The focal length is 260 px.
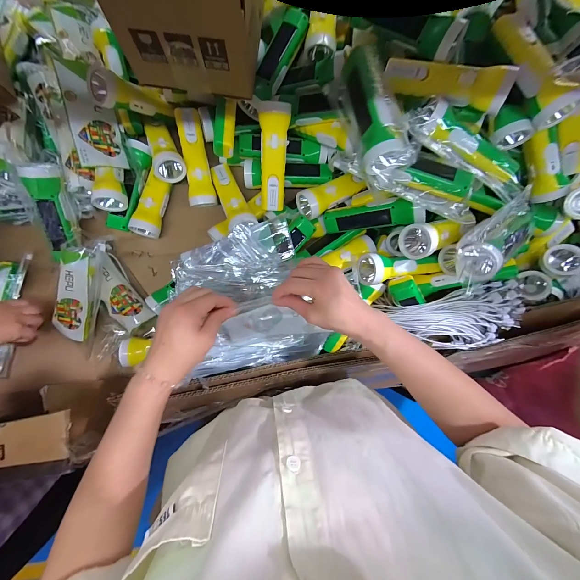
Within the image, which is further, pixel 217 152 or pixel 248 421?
pixel 217 152

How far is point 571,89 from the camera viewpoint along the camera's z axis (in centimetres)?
32.8

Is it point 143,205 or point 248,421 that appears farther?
point 143,205

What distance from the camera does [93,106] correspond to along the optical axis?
438 mm

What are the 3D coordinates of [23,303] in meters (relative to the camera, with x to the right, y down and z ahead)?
(-0.459, 0.024, 0.453)

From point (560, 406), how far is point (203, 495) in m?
0.573

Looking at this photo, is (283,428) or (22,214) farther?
(22,214)

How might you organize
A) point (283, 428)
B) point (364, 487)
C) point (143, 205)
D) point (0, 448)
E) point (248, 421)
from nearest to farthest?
point (364, 487) → point (283, 428) → point (248, 421) → point (0, 448) → point (143, 205)

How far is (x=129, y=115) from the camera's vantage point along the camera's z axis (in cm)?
46.2

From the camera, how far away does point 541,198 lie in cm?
44.2

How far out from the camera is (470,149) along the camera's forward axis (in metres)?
0.382

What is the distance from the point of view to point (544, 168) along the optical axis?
16.45 inches

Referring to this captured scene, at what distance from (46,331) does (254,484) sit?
53.9 centimetres

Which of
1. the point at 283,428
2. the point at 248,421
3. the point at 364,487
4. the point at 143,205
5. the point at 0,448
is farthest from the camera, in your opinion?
the point at 143,205

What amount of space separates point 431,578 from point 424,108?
0.500m

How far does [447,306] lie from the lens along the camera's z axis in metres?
0.438

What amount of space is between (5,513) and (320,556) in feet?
1.929

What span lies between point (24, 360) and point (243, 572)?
0.591m

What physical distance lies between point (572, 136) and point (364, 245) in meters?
0.340

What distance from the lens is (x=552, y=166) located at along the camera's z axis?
412 mm

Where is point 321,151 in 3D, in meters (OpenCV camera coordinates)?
(0.059, -0.258, 0.492)

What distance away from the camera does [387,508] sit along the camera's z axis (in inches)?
7.07

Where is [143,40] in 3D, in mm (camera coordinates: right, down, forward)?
(-186, -316, 334)
